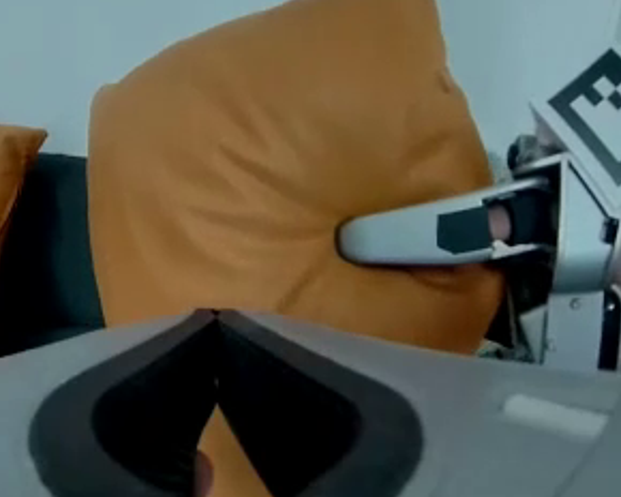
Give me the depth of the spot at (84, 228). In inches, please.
16.9 in
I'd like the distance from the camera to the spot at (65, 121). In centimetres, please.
37.1 cm
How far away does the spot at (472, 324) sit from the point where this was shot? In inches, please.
7.3 in
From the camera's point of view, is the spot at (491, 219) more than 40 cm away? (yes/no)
No
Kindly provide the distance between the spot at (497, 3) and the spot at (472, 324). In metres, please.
0.734 m
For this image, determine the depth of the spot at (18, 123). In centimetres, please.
33.6 cm
